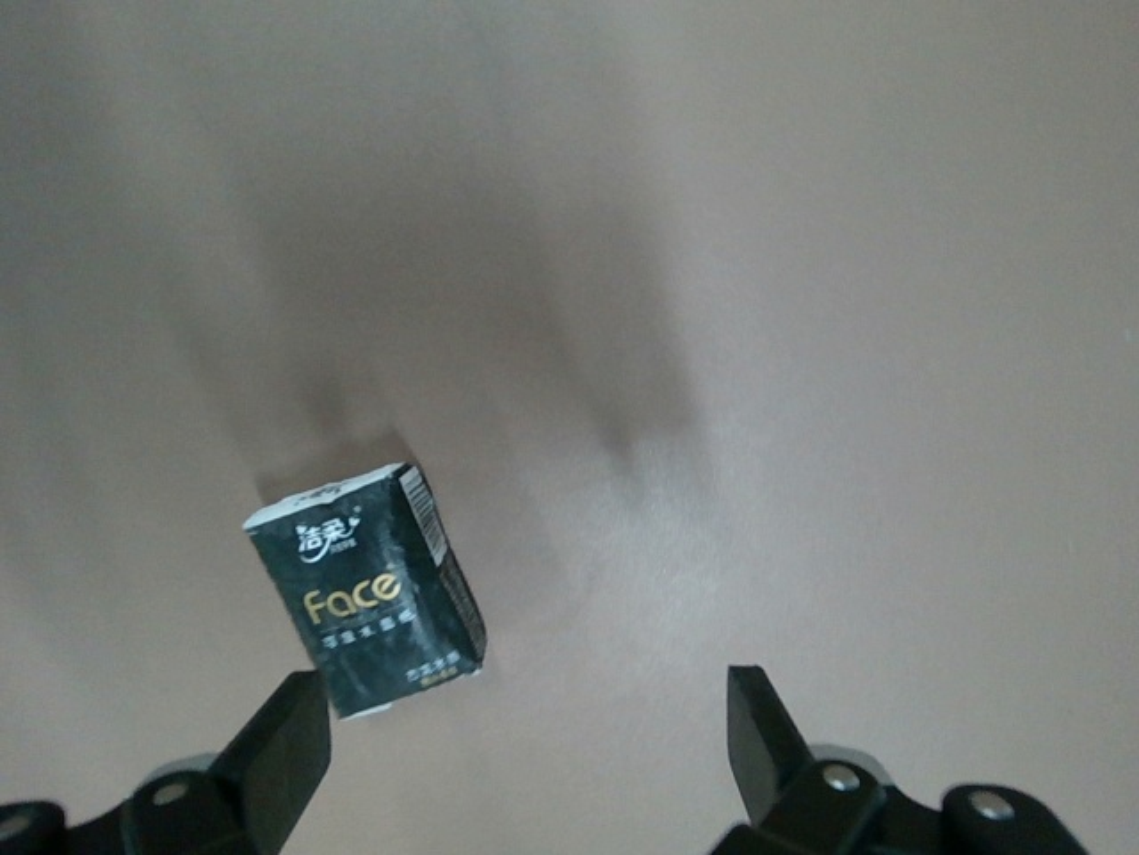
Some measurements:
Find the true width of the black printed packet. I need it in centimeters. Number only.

5.3

